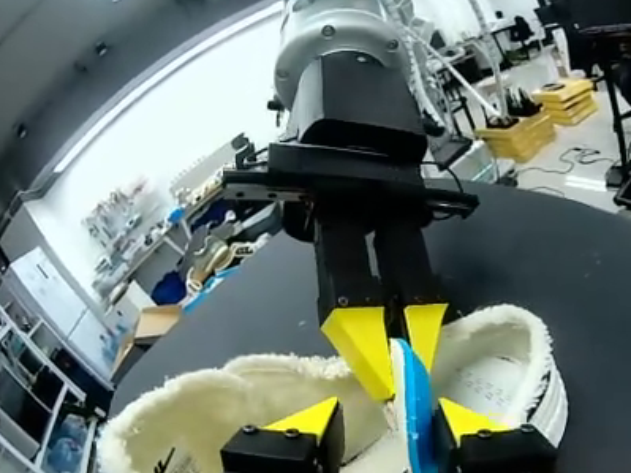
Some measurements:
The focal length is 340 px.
- So how far is the thin blue insole located at [419, 416] from pixel [306, 121]? Roughly is fine. Tell me briefly.
- Looks like 0.13m.
- What's the depth to pixel [527, 52]? Roughly is fine. Tell me briefly.
- Estimated at 4.45m.
- Identify the one closer to the camera: pixel [309, 89] or the thin blue insole located at [419, 416]. Answer in a sentence.
- The thin blue insole located at [419, 416] sits closer.
- Give me the range from the camera to pixel [188, 45]. Roughly is fine. Answer in a sentence.
- It's 3.77m away.
- Please tell me whether pixel [378, 114] or pixel [173, 127] is farther from the camera. Tell me briefly.
- Pixel [173, 127], I'd say.
